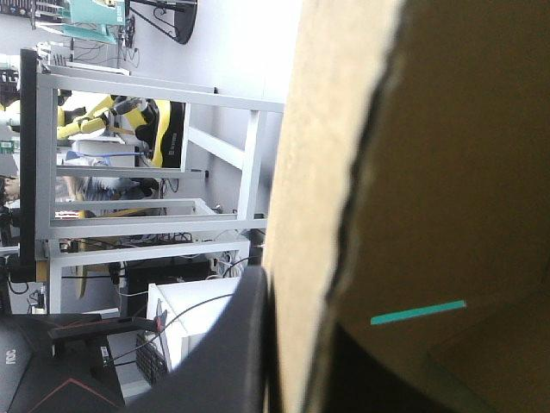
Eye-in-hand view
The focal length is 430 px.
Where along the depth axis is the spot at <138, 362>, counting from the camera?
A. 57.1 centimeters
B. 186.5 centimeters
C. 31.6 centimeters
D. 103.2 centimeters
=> B
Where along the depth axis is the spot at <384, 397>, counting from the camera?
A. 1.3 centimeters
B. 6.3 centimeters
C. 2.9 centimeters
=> B
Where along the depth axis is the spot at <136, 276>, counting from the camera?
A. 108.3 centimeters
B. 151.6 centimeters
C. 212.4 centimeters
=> C
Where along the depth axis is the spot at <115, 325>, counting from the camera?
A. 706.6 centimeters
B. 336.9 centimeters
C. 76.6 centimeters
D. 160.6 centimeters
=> D
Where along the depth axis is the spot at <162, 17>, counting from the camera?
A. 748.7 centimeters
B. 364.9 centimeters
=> B
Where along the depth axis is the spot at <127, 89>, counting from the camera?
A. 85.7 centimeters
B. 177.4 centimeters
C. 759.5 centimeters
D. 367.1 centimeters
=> B
